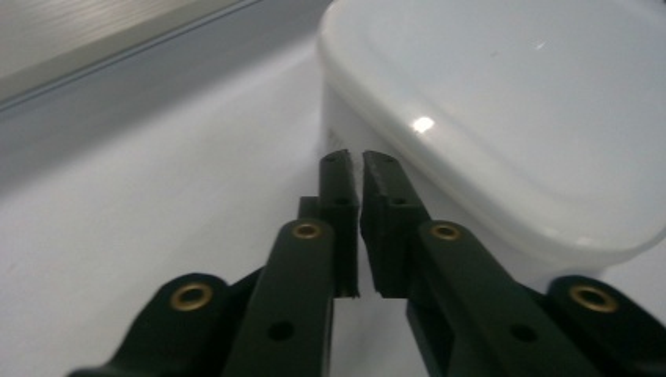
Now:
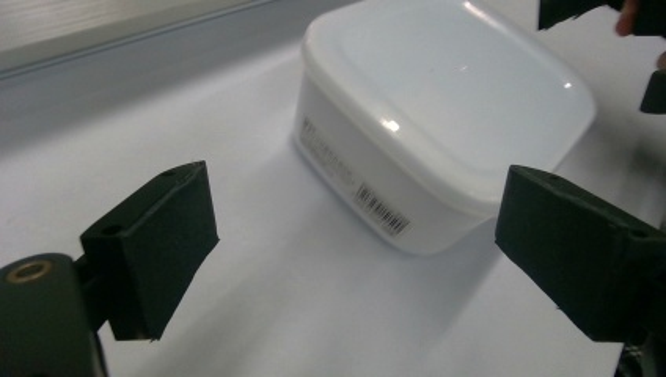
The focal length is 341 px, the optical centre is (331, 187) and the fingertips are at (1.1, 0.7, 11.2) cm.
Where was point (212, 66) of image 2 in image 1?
[225, 70]
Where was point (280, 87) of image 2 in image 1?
[301, 87]
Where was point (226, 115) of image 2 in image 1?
[243, 126]
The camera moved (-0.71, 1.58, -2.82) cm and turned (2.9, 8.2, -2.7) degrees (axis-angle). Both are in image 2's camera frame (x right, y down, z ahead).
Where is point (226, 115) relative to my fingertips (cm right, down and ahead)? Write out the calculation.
Match in image 1: (243, 126)
Lens distortion: small
Corrected for the turn = (243, 126) rotated by (-2.9, -8.2, 2.7) degrees = (192, 136)
Parallax in x = 192 − 226 = -34 px
Pixels from centre = 192 − 331 = -139 px
Depth = (focal length × move right − pixels from centre × move ahead) / parallax = (341 × (-0.71) − (-139) × (-2.82)) / (-34) = (-242.11 − 391.98) / (-34) = -634.09 / (-34) = 18.6 cm
Right of the camera = (x − centre x) × depth / focal length = (226 − 331) × 18.6 / 341 = -5.7 cm
Down from the camera = (y − centre y) × depth / focal length = (115 − 187) × 18.6 / 341 = -3.9 cm
Offset = (right, down, depth) − fingertips = (-5.7, -3.9, 18.6) − (1.1, 0.7, 11.2) = (-6.8, -4.6, 7.4) cm
Between the fingers? no
